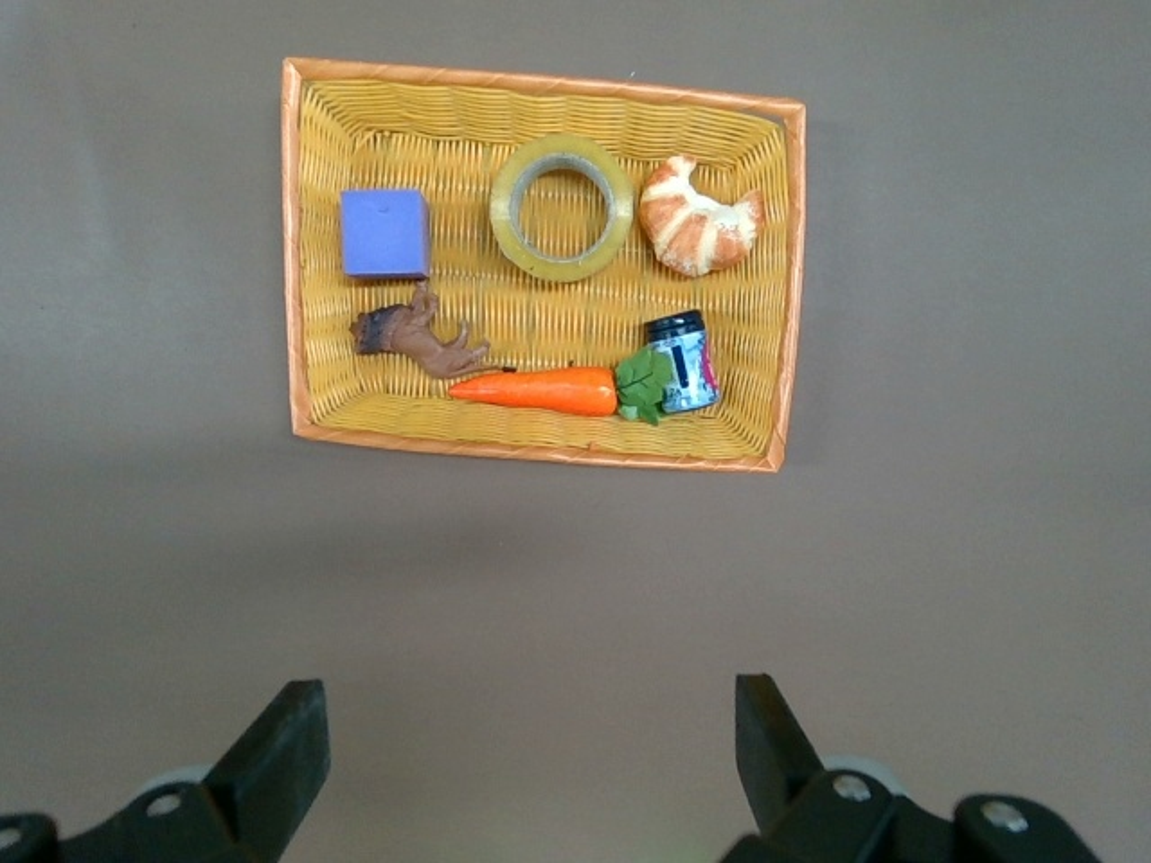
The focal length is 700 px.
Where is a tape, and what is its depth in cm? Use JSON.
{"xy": [549, 153], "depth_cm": 53.4}
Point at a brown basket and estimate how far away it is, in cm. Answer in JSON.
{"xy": [365, 126], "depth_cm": 55.9}
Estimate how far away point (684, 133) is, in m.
0.550
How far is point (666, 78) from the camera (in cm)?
57.8
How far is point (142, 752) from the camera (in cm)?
64.0
